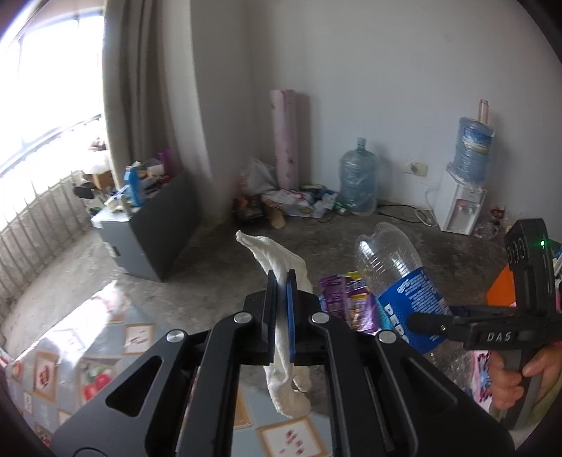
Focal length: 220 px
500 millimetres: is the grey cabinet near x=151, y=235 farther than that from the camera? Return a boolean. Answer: True
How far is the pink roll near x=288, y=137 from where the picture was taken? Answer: 1375 millimetres
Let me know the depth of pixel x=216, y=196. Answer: 1359 millimetres
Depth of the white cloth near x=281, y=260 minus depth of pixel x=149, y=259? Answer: -791 millimetres
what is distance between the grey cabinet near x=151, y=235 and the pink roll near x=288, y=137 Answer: 1043 millimetres
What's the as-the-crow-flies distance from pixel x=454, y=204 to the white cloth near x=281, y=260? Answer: 1424 millimetres
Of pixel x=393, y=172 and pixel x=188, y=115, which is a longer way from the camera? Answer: Pixel x=393, y=172
